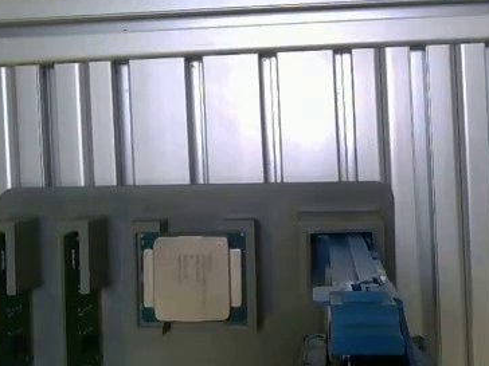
- Measure the width of the small square silvery chip from the image.
- 0.037 m, roughly.
- How far does the small square silvery chip lie from the point of view of this shot?
- It's about 0.257 m away.
